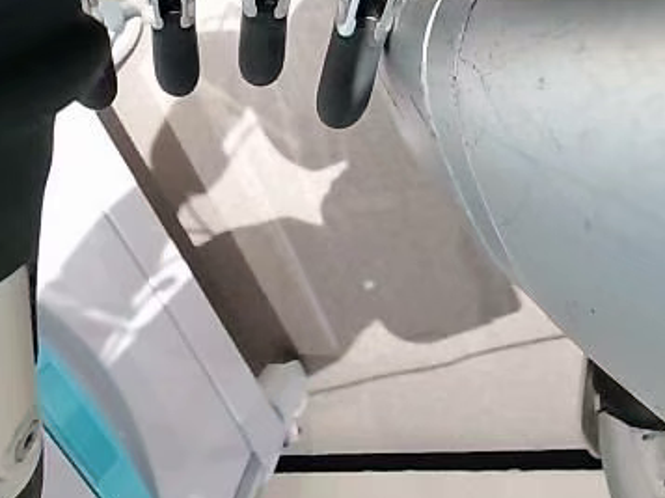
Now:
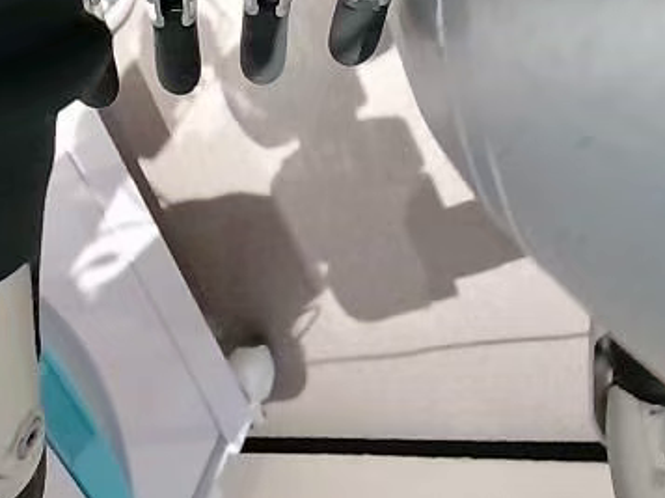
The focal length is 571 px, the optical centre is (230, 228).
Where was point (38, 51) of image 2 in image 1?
on the gripper
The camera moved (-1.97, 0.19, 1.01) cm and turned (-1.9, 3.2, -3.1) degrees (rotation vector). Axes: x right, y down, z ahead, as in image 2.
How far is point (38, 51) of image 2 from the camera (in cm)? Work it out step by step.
Match in image 1: it moves with the camera, so can't triangulate
Depth ≈ 5.3 cm
